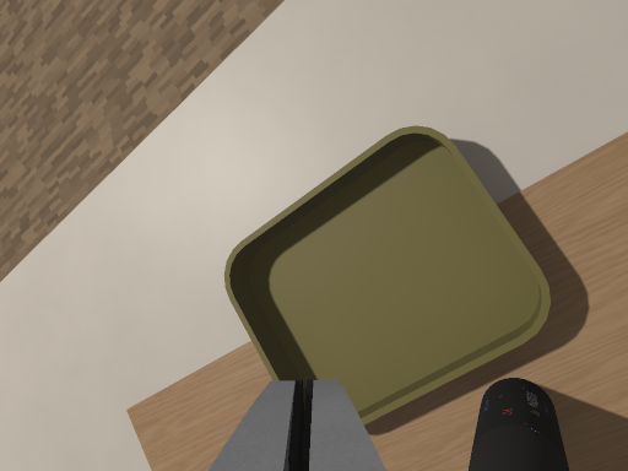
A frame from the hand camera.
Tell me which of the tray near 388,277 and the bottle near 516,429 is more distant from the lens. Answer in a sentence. Comparing the bottle near 516,429 and the tray near 388,277, the more distant object is the tray.
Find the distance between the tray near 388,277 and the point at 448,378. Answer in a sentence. The distance separating the tray near 388,277 and the point at 448,378 is roughly 8.1 centimetres.
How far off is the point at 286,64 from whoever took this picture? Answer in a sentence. The point at 286,64 appears at a camera distance of 39.2 centimetres.
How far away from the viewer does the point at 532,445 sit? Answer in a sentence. The camera is separated from the point at 532,445 by 22.6 centimetres.
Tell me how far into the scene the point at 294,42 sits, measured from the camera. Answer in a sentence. In camera coordinates, the point at 294,42 has a depth of 38.9 centimetres.
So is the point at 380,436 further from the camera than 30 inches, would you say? No
